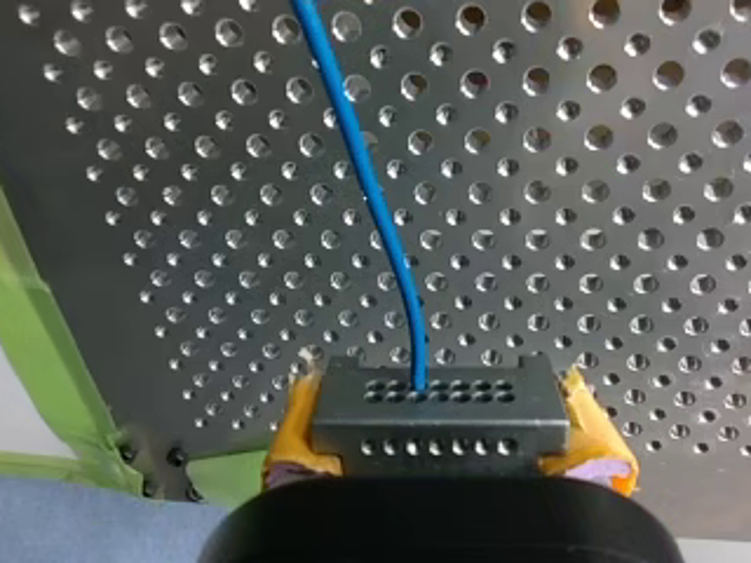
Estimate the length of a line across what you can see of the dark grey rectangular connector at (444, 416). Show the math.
True size ≈ 4.0 cm
Edges: (315, 418), (566, 415)
Size in pixels = sqrt((566 - 315)^2 + (418 - 415)^2) = 251 px
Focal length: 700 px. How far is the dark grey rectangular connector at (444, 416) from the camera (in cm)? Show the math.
Distance = focal length * true size / size in pixels = 700 * 4.0 / 251 = 11.2 cm
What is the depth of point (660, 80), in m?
0.222
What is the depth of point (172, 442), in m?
0.374
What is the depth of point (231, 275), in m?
0.298
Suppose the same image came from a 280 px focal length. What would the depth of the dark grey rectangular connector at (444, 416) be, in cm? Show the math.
Distance = focal length * true size / size in pixels = 280 * 4.0 / 251 = 4.5 cm
